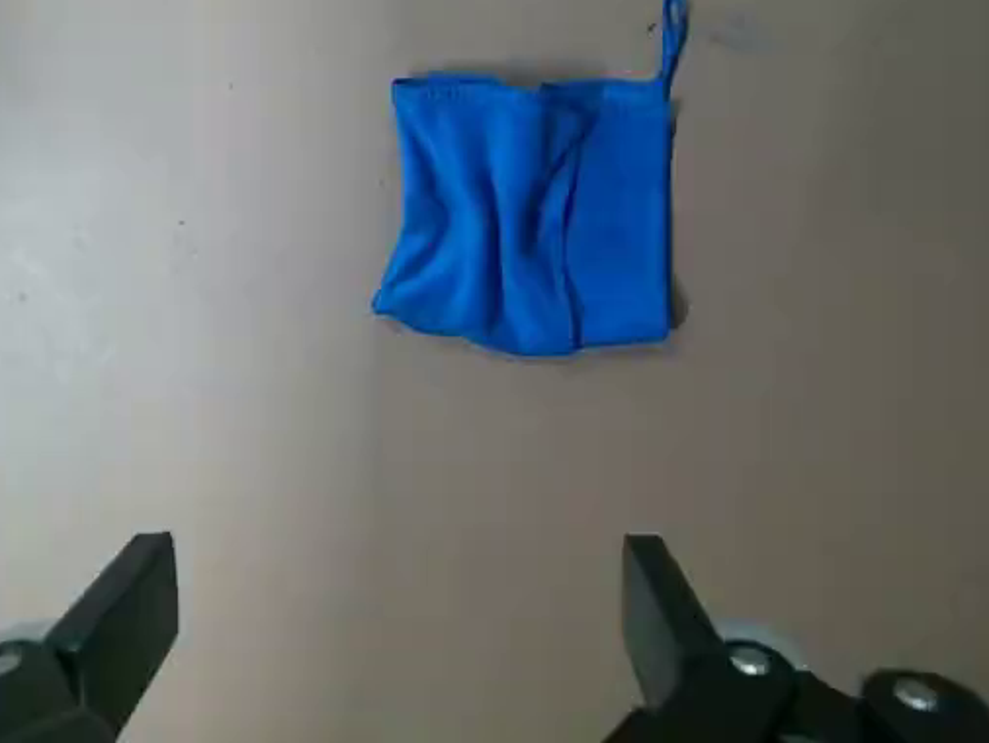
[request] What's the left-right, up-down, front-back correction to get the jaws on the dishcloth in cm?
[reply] 5.2 centimeters to the right, 6.1 centimeters up and 25.3 centimeters forward.
